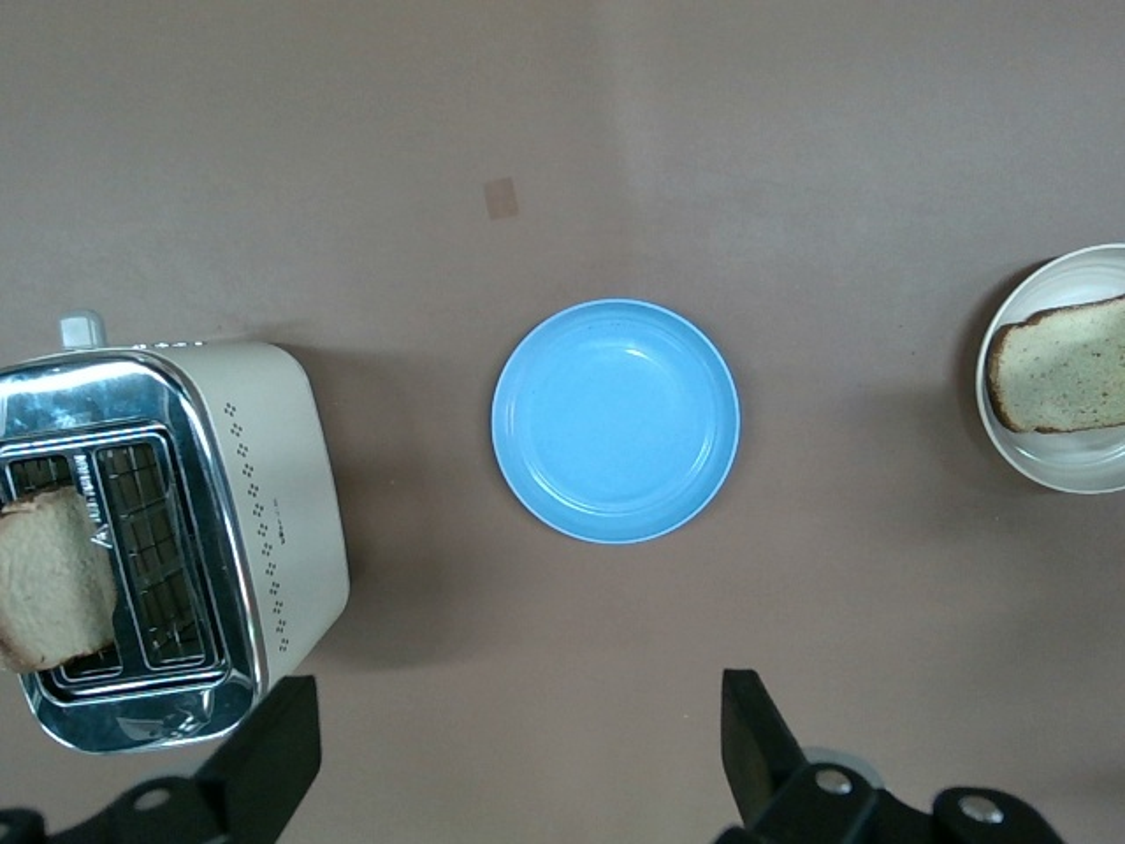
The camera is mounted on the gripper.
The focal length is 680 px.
[request] Does the blue plate at (616,405) span less than 10 centimeters in width? Reply YES or NO.
[reply] NO.
[request] From what you can see on screen, is the toaster up or down from the bread slice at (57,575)?
[reply] up
[request] With the toaster as the goal, is the required motion of the blue plate at (616,405) to the left or to the right in the image?
[reply] left
[request] left or right: which way does the bread slice go to reach the blue plate at (616,405)?
[reply] right
[request] vertically in the picture, does the bread slice go down or up to reach the blue plate at (616,405)?
[reply] up
